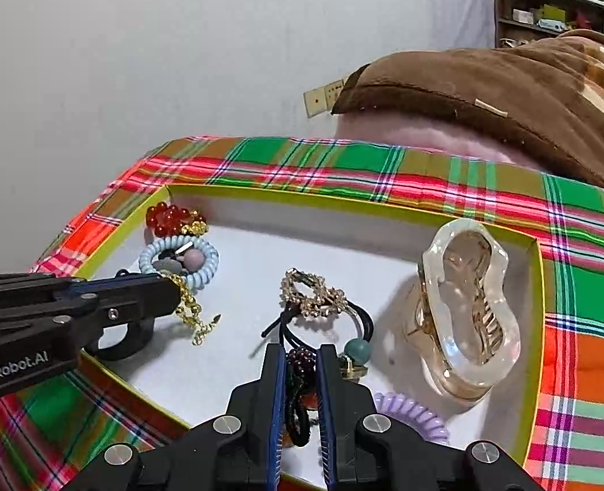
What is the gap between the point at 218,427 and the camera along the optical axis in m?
0.07

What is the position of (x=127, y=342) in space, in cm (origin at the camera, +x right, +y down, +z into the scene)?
(-10.5, 5.7, 18.7)

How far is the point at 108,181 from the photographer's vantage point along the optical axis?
0.81m

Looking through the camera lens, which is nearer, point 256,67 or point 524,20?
point 256,67

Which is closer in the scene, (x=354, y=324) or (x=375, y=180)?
(x=354, y=324)

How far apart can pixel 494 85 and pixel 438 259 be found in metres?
0.33

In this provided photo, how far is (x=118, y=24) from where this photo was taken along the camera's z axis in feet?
2.08

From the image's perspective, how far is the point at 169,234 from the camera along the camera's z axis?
0.25 meters

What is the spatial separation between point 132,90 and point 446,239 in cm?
85.0

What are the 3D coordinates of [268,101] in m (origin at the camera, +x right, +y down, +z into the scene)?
(-0.102, -0.443, 1.013)

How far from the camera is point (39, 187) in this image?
679 millimetres

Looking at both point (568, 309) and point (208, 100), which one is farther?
point (208, 100)

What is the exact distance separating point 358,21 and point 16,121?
110.3 cm

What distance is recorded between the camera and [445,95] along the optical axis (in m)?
0.35

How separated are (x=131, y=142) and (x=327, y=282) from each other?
0.81 metres

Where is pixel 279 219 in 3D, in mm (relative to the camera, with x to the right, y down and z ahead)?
(-15, -18, 243)

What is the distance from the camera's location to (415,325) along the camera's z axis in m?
0.16

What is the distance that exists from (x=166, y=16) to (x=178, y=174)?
642mm

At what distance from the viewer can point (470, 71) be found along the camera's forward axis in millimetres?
376

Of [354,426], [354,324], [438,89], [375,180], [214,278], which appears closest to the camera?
[354,426]

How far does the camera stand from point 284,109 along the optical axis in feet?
3.48

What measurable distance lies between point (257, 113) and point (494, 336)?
3.320ft

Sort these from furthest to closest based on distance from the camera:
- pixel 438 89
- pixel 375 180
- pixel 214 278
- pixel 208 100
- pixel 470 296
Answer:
1. pixel 208 100
2. pixel 438 89
3. pixel 375 180
4. pixel 214 278
5. pixel 470 296
